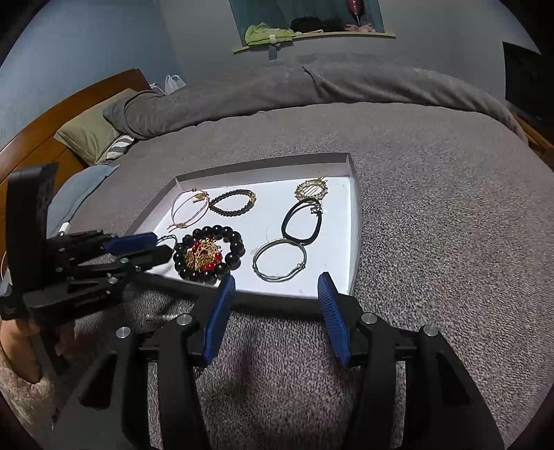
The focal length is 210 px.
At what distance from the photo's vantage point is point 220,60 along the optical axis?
1.694m

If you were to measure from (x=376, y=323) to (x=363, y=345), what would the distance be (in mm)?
12

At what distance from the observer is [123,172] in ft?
2.020

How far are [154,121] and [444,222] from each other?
109.2 cm

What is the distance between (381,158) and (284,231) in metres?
0.197

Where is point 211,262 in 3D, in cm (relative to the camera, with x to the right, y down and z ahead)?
(-6.5, 3.7, 21.1)

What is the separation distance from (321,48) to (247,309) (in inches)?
89.19

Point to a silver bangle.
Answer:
[280, 259]

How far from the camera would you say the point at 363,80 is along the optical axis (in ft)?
1.588

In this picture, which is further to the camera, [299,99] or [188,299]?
[299,99]

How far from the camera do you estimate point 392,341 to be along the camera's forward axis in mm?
61

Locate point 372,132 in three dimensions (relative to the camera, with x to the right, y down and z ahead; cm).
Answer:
(19.0, -18.2, 35.2)

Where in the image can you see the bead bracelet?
[236,244]

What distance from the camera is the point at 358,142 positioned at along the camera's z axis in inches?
13.08

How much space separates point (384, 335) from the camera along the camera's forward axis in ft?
0.210

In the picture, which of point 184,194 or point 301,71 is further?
point 301,71

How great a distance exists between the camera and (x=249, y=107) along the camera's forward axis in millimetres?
631

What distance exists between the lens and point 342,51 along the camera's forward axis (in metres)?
1.448

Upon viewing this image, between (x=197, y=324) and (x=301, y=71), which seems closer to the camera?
(x=197, y=324)
